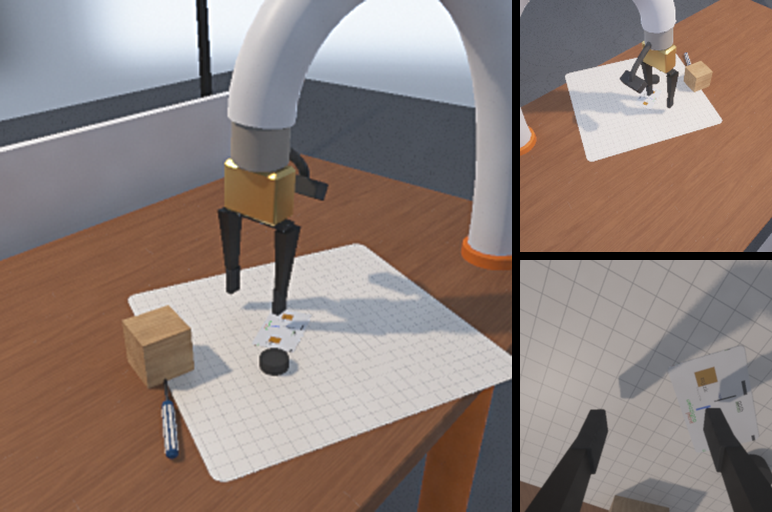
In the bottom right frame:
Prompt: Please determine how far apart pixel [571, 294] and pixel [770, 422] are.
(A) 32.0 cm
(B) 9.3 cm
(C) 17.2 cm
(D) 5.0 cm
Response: (C) 17.2 cm

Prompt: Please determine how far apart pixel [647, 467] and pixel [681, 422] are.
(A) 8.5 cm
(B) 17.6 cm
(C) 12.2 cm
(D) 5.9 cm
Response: (D) 5.9 cm

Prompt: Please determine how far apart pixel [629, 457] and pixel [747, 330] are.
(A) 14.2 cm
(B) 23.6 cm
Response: (A) 14.2 cm

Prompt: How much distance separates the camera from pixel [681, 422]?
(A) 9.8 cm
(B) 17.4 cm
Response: (B) 17.4 cm

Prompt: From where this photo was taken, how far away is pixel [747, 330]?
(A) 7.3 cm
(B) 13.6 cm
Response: (B) 13.6 cm

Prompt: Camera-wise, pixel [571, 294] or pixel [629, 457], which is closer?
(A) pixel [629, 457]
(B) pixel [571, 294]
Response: (B) pixel [571, 294]

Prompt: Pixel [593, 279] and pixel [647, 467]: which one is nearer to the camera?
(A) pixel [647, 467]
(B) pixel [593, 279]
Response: (B) pixel [593, 279]

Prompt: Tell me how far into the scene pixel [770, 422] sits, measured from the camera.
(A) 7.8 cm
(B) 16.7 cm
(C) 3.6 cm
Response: (B) 16.7 cm

